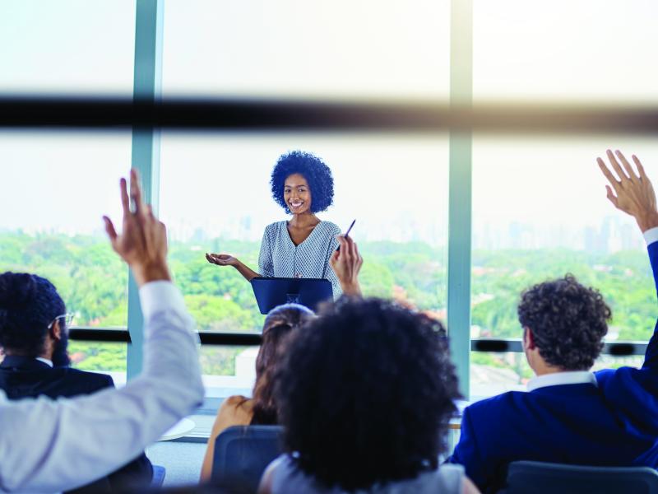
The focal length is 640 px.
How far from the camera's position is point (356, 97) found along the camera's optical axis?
13.9 ft

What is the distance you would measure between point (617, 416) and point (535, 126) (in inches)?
115

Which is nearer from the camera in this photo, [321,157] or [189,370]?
[189,370]

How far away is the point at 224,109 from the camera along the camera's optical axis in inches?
172

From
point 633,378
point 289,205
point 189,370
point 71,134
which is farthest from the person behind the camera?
point 71,134

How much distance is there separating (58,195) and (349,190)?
2.04m

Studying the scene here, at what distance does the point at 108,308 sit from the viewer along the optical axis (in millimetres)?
4379

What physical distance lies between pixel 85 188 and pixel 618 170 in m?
3.60

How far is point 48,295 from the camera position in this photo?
1722mm

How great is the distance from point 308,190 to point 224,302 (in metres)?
1.06

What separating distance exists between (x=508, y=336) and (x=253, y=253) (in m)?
1.76

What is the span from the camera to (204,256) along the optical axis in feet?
14.5

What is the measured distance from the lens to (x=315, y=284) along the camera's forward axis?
2998 mm

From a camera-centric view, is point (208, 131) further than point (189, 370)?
Yes

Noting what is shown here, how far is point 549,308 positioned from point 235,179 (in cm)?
298

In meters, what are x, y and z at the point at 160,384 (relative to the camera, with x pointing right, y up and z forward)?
(-0.22, -0.18, 0.86)

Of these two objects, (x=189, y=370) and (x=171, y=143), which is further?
(x=171, y=143)

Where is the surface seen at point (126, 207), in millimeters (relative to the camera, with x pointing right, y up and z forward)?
(-330, 64, 1050)

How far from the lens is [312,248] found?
3664 mm

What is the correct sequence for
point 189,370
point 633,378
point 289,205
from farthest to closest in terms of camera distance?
point 289,205 → point 633,378 → point 189,370

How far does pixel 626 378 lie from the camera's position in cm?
165

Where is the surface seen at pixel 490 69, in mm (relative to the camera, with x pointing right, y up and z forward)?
(1051, 1152, 4188)

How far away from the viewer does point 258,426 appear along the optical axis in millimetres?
1592
